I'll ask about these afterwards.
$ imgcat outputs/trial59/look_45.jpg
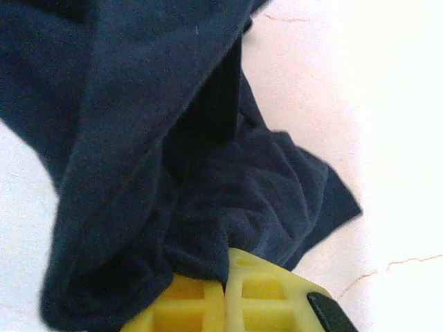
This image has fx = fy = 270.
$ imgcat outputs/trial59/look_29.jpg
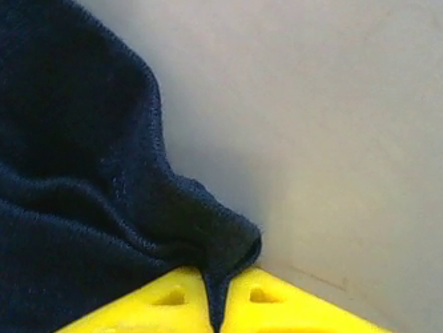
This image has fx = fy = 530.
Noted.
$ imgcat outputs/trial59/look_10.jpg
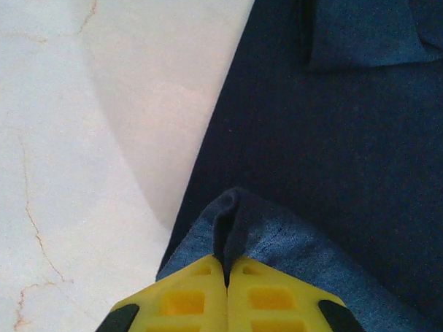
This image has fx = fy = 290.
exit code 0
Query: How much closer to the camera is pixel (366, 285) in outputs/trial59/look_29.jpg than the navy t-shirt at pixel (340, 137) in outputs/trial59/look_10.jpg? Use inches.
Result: 2.8 inches
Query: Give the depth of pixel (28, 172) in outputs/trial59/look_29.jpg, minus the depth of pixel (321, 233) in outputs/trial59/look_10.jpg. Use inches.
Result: -2.3 inches
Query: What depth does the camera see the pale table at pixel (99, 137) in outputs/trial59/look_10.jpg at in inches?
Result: 6.5 inches
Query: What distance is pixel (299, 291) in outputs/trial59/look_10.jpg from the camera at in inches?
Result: 2.7 inches
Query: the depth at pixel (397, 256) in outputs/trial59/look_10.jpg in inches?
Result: 6.4 inches
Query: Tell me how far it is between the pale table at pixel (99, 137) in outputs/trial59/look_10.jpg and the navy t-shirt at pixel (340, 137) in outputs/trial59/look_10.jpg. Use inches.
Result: 5.5 inches
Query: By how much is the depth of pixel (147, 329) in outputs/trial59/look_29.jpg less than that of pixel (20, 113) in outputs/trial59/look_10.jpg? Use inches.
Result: 3.6 inches
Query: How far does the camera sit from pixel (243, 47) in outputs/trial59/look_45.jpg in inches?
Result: 10.5 inches
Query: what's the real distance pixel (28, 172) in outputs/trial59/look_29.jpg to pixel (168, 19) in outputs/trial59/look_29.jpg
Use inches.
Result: 1.7 inches
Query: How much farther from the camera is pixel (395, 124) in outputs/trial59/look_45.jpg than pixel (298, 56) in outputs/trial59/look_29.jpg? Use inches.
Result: 6.8 inches
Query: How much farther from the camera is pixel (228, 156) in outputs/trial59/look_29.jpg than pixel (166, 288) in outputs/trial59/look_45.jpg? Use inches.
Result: 0.9 inches
